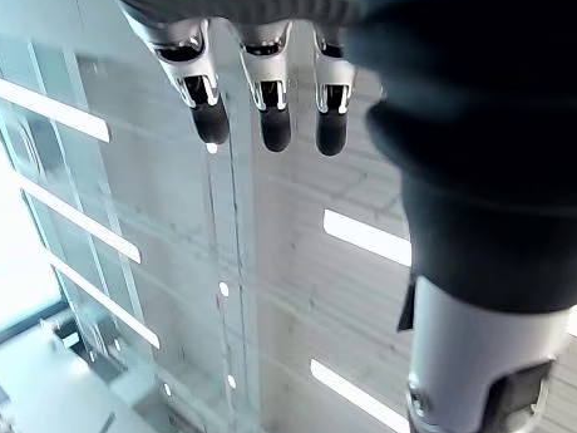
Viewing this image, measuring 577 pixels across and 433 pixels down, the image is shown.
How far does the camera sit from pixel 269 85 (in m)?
0.150

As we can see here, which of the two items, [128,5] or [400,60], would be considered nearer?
[400,60]

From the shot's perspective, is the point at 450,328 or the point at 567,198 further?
the point at 450,328

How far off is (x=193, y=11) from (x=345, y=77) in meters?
0.076

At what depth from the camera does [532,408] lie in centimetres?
8.0

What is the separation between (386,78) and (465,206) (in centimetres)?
2.0

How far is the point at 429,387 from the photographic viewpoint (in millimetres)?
86

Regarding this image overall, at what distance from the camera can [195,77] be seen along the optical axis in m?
0.122

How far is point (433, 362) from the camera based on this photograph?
81mm

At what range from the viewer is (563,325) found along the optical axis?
5.8 centimetres

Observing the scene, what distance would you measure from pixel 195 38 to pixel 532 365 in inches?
3.68

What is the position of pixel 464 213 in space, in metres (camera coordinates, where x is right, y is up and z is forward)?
(0.025, 0.000, 0.051)

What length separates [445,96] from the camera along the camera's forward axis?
0.148 ft

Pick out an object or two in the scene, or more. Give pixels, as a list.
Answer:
- ceiling (196, 280)

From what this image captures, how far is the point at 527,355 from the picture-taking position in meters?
0.059

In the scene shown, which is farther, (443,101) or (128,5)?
(128,5)

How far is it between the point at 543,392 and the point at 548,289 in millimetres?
41

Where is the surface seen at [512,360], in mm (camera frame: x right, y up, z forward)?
(37, -23, 59)
